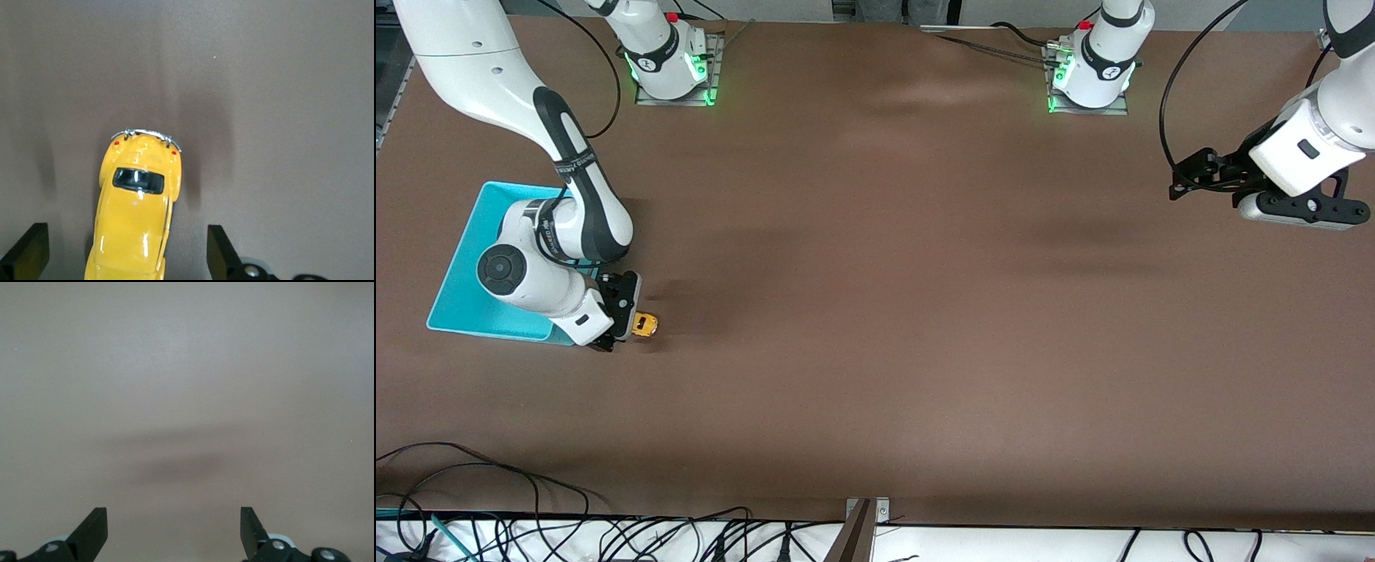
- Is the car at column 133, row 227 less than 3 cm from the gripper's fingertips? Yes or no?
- Yes.
